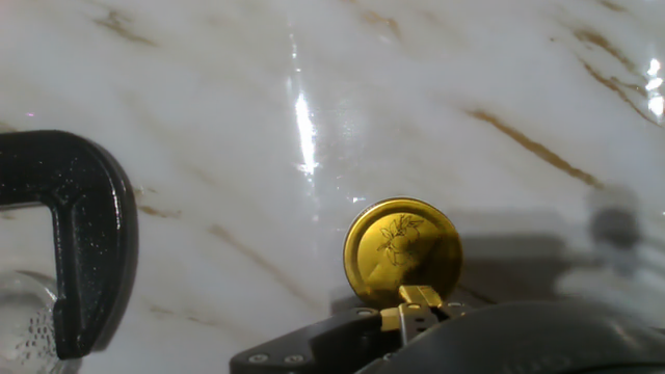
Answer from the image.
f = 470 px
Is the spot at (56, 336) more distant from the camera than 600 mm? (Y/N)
N
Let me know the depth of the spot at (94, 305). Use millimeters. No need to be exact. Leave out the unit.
284
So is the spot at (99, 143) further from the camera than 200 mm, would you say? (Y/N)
Y
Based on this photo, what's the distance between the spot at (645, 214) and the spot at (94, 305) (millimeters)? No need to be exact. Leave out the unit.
337
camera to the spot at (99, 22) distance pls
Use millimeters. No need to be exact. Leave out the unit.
298
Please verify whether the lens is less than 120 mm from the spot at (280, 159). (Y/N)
N
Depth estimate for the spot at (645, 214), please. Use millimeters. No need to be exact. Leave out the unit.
285
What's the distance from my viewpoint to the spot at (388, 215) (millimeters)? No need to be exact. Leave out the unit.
277
